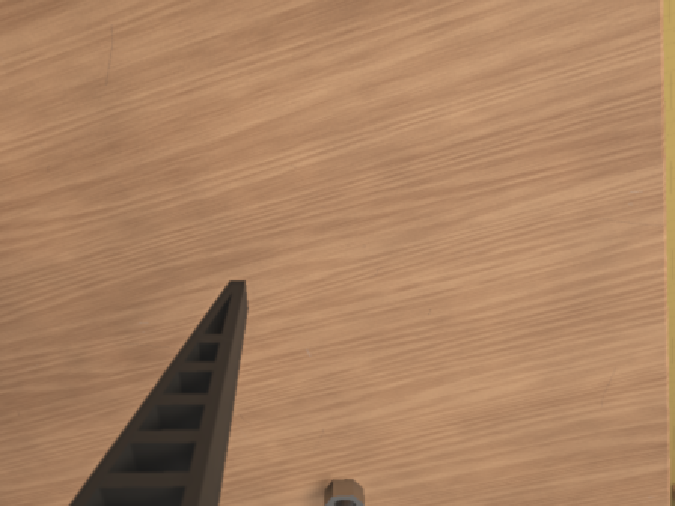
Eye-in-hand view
Could you tell me how far apart the nut @ column 344, row 497 and the spot at pixel column 54, row 323 really are, in mm? 173
What's the depth of the nut @ column 344, row 497 in this frame, in mm? 313
600 mm: is the spot at pixel column 288, row 488 farther than that from the camera? Reply YES or NO. NO
Work out how far the spot at pixel column 485, row 208 is from the spot at pixel column 564, row 320. Report lengths in mm. 71
Estimate the camera's range to the spot at pixel column 503, row 160. Report lengths in mm. 209
Guess how far the spot at pixel column 485, row 208 is from the lens. Report lengths in mm. 221
I want to know how far the spot at pixel column 54, row 323 is from the camera. Report lengths in mm. 253
